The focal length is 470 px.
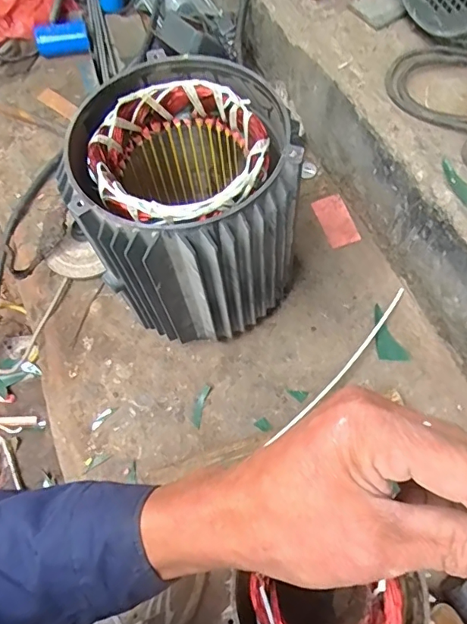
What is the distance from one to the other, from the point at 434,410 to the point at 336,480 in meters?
0.475

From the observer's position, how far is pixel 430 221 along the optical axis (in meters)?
0.573

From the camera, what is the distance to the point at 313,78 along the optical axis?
699mm

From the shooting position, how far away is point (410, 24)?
26.49 inches

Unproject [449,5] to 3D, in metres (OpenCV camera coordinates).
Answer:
(0.271, -0.383, 0.593)

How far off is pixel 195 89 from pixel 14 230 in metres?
0.458

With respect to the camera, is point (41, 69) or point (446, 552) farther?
point (41, 69)

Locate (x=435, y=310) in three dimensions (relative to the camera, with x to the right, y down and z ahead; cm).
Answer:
(27.2, -0.3, 63.7)

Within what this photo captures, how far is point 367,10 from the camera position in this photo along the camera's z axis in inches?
27.25

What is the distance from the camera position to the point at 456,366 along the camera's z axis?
2.062ft

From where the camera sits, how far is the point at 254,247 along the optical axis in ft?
1.609

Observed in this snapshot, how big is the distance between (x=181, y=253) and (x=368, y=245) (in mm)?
368

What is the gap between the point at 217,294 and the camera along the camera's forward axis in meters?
0.534

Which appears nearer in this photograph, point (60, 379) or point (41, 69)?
point (60, 379)

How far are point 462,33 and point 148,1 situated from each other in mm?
621

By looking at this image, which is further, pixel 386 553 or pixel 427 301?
pixel 427 301

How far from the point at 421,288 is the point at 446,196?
0.480 ft

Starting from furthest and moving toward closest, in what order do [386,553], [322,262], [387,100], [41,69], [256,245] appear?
[41,69] > [322,262] > [387,100] > [256,245] > [386,553]

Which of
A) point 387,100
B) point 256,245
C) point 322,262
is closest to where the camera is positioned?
point 256,245

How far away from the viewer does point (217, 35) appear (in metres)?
0.796

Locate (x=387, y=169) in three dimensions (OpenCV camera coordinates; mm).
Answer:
(200, -185, 618)

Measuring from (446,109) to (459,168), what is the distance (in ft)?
0.328

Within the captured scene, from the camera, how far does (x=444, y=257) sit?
57.3cm
